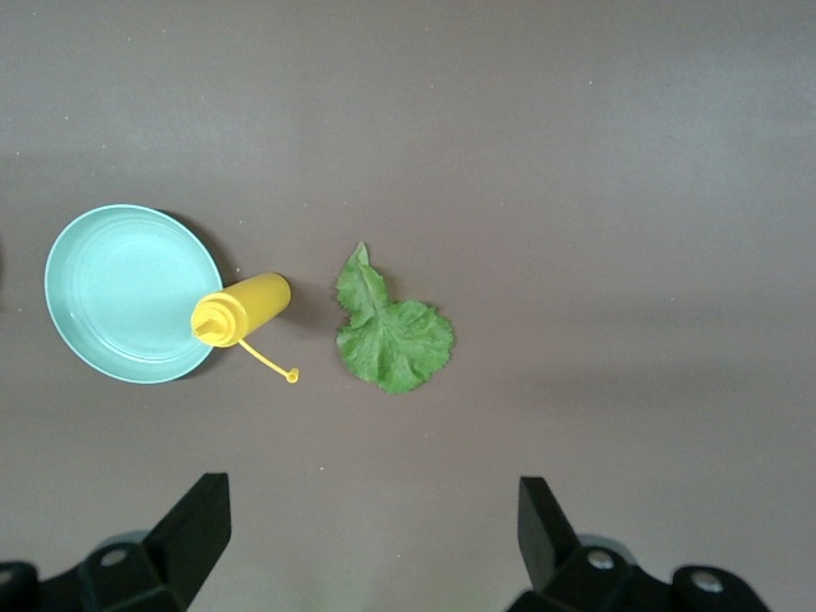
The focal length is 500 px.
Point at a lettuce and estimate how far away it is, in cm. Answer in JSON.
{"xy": [389, 335], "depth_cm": 54.9}
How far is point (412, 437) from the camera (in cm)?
58.4
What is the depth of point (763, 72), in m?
0.483
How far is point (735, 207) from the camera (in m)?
0.512
